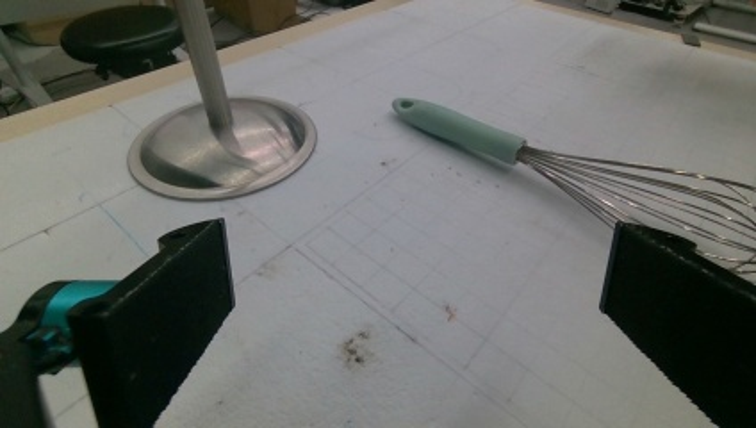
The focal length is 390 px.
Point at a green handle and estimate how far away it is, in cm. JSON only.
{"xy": [432, 118], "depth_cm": 32.9}
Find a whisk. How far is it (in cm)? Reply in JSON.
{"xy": [646, 195], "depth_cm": 29.6}
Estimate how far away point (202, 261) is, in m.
0.084
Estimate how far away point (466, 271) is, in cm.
23.6
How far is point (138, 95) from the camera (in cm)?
37.3
